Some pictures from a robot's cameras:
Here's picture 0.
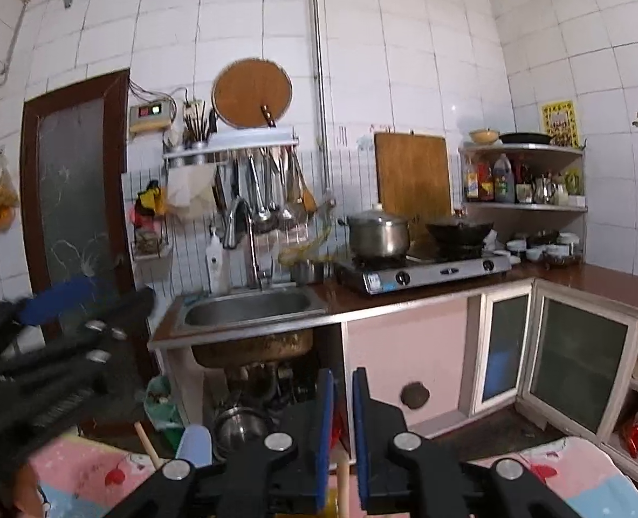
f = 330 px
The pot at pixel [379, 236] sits one hundred twenty-three centimetres from the camera.
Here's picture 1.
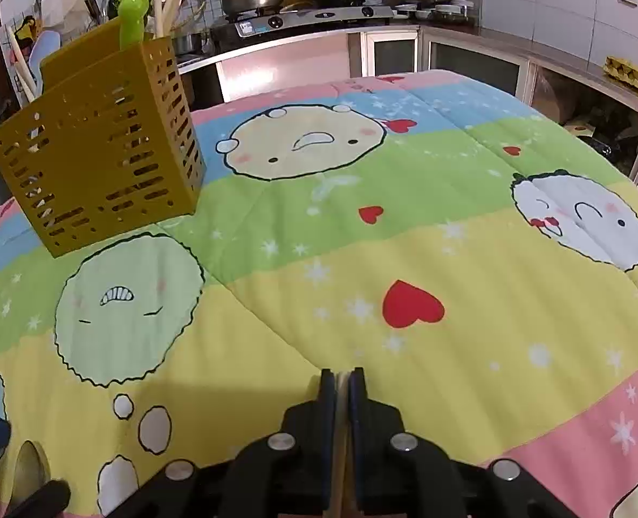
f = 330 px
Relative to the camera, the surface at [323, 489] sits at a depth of six centimetres.
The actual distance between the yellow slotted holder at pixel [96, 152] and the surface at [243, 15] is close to one hundred twenty-two centimetres.
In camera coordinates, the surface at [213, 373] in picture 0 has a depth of one hundred fifty-three centimetres.
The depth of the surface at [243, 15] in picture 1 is one hundred two centimetres.
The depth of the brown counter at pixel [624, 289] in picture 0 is ninety-six centimetres.
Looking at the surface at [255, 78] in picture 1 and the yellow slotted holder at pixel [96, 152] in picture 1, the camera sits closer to the yellow slotted holder at pixel [96, 152] in picture 1.
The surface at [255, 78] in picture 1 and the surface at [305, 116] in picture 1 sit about ninety-three centimetres from each other.
